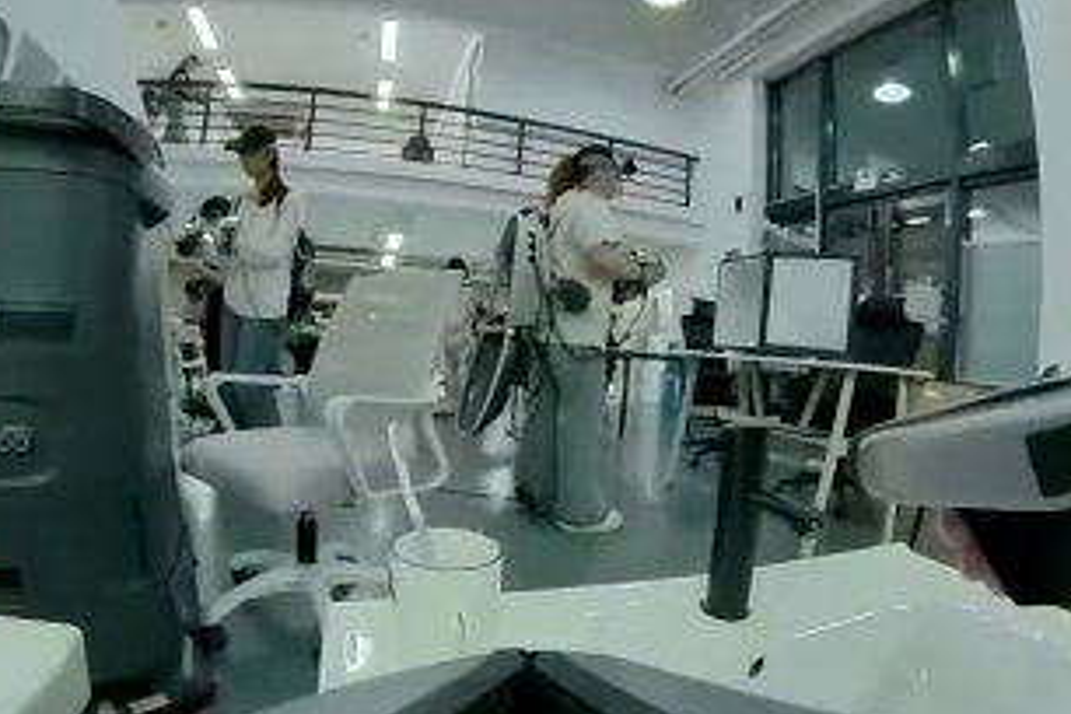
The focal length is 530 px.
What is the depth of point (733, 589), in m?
0.433
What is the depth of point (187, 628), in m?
0.826
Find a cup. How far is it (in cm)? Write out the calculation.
Pixel: (449, 568)
Edge pixels: (393, 596), (498, 596)
Span in pixels = 498 - 393 = 105 px
Real span ≈ 6.6 cm
Distance = focal length × real span / span in pixels = 530 × 6.6 / 105 = 33.3 cm
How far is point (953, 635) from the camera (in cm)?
39.7
